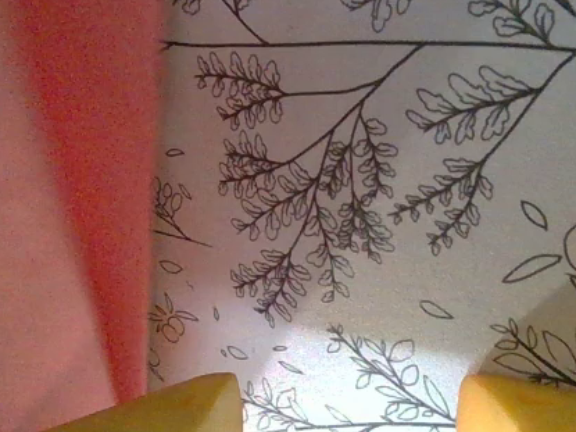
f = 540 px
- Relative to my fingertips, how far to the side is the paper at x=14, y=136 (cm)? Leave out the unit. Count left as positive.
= 6.7
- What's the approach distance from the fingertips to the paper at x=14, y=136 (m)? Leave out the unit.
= 0.031
